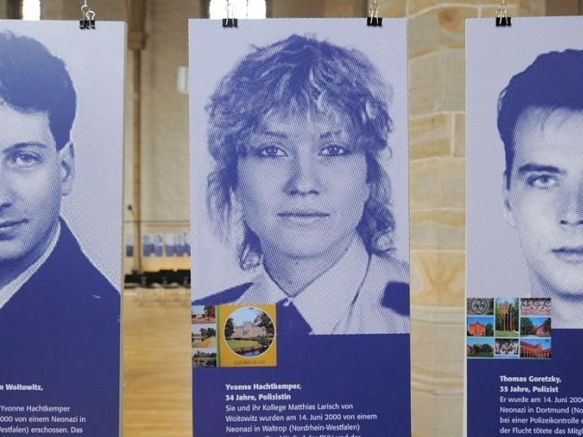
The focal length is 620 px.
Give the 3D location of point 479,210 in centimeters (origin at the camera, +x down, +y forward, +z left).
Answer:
(-4, 283, -86)

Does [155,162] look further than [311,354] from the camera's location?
Yes

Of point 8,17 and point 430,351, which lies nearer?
point 430,351

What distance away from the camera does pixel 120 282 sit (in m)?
2.83

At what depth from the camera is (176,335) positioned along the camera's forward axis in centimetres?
1098

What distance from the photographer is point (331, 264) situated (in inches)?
112

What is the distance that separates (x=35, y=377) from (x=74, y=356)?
19 cm

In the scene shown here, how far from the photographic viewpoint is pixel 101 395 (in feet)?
9.16

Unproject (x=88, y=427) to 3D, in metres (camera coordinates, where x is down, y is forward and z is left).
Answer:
(0.93, 2.77, 0.90)

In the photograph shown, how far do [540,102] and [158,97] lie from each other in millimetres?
15995

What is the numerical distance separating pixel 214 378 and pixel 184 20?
54.5 ft

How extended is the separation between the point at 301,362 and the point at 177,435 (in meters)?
3.54

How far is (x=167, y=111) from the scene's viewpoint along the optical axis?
17.8 m

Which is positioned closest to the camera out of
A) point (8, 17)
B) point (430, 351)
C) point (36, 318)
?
point (36, 318)

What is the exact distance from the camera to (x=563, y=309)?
281 cm

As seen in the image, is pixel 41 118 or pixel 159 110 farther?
pixel 159 110

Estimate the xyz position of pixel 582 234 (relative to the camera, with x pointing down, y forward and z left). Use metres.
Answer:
(0.07, 2.78, -1.31)

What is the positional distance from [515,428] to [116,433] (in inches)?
70.9

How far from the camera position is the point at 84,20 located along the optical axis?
2767 mm

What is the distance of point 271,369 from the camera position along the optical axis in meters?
2.83

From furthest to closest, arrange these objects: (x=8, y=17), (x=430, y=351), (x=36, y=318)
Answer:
(x=8, y=17) → (x=430, y=351) → (x=36, y=318)

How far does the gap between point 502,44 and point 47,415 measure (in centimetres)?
264

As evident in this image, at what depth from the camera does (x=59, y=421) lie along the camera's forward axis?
9.06 feet
